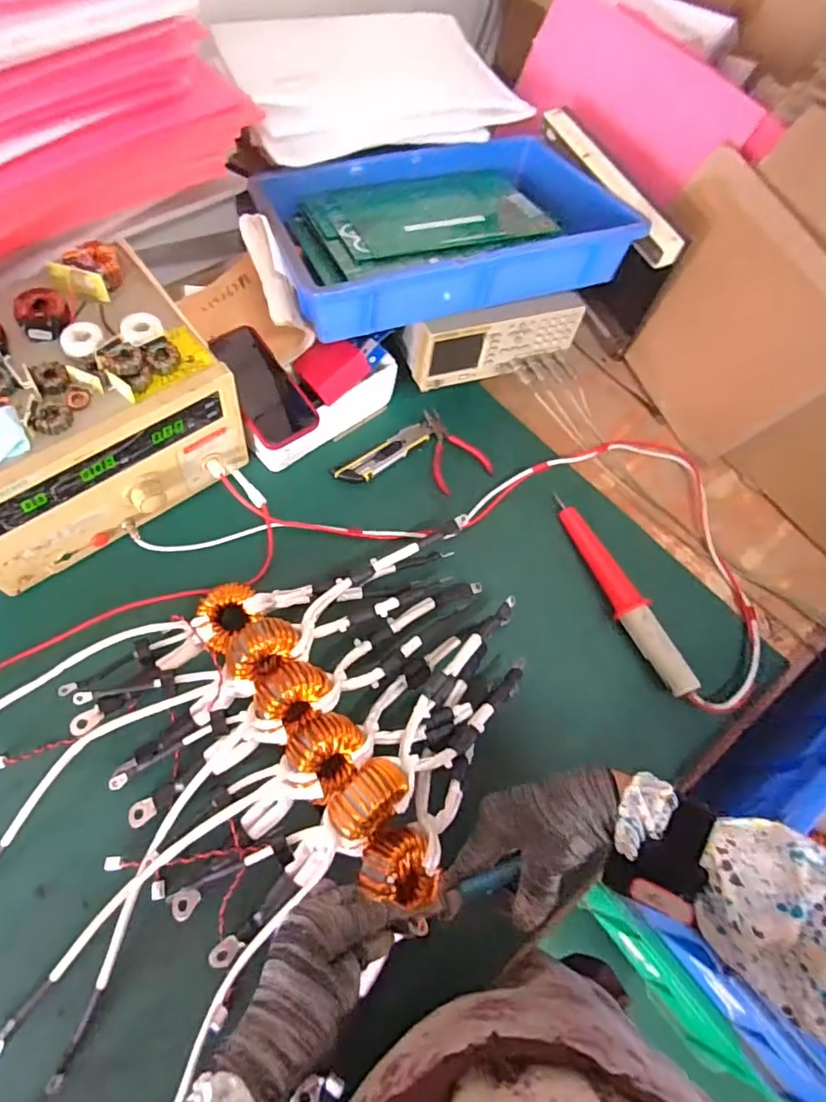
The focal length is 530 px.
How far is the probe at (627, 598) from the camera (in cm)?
61.6
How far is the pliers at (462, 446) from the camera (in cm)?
71.6
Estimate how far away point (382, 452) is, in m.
0.70
